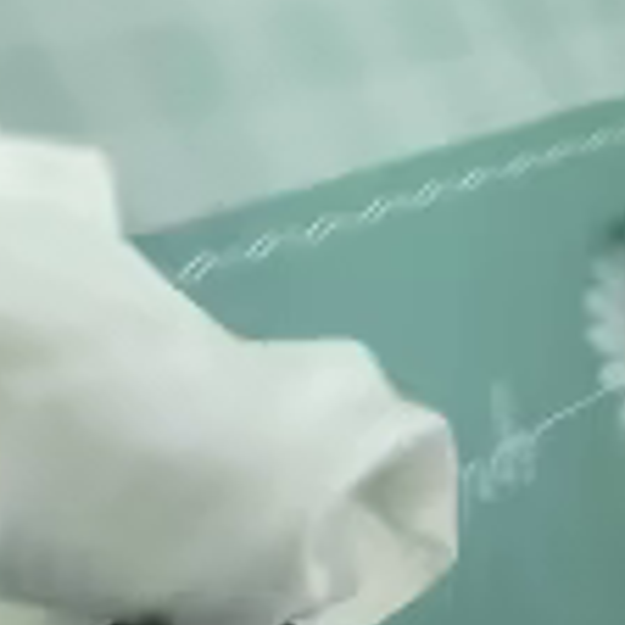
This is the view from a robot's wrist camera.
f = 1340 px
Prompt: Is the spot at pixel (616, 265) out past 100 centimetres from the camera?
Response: No

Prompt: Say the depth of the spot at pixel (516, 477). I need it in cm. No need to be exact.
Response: 57

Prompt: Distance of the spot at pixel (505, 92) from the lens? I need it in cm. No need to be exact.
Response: 64

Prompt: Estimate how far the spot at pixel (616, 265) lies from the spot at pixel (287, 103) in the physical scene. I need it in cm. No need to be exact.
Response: 20

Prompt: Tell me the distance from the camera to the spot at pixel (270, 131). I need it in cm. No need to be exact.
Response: 54

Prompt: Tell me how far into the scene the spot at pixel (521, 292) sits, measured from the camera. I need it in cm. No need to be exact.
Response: 61

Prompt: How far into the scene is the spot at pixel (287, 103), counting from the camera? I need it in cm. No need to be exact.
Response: 55

